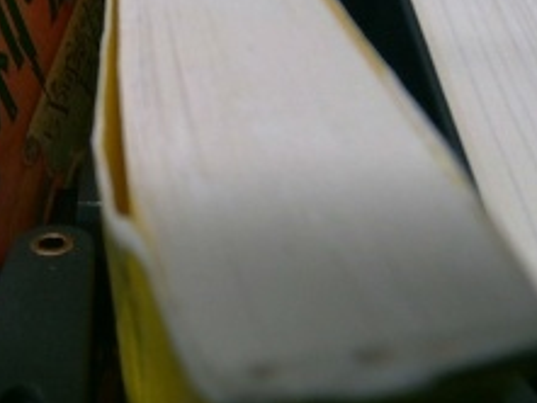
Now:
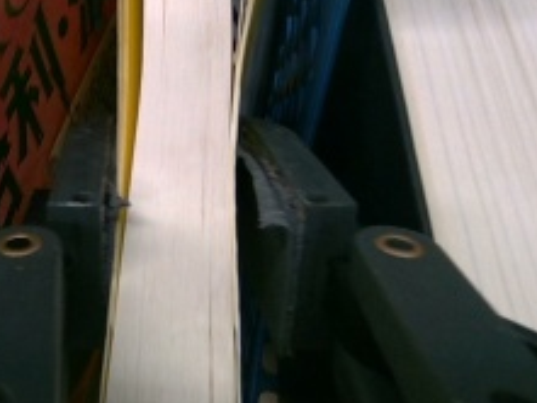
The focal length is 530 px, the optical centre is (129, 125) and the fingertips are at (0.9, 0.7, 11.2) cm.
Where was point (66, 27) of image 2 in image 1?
out of view
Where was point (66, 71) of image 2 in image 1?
[37, 42]
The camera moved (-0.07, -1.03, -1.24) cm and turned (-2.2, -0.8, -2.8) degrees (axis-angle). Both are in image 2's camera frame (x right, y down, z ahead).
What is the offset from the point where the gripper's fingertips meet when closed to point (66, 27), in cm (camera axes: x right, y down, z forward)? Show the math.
Match in image 1: out of view, so can't triangulate
Estimated depth ≈ 11.9 cm
Right of the camera = (x - centre x) * depth / focal length = (66 - 129) * 11.9 / 530 = -1.4 cm
Down from the camera = (y - centre y) * depth / focal length = (27 - 125) * 11.9 / 530 = -2.2 cm
From the fingertips = (right, down, depth) - fingertips = (-1.4, -2.2, 11.9) - (0.9, 0.7, 11.2) = (-2.3, -2.9, 0.7) cm
Between the fingers? no
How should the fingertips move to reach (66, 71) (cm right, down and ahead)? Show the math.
Match in image 1: (37, 42)
Lens distortion: small
With the camera's turn undone = (37, 42) rotated by (2.2, 0.8, 2.8) degrees = (49, 17)
Disparity in y = 17 - 71 = -54 px
Pixels from centre = 17 - 125 = -108 px
Depth = (focal length * move down - pixels from centre * move ahead) / disparity = (530 * (-1.03) - (-108) * (-1.24)) / (-54) = (-545.9 - 133.92) / (-54) = -679.82 / (-54) = 12.6 cm
Right of the camera = (x - centre x) * depth / focal length = (66 - 129) * 12.6 / 530 = -1.5 cm
Down from the camera = (y - centre y) * depth / focal length = (71 - 125) * 12.6 / 530 = -1.3 cm
From the fingertips = (right, down, depth) - fingertips = (-1.5, -1.3, 12.6) - (0.9, 0.7, 11.2) = (-2.4, -2.0, 1.4) cm
Between the fingers? no
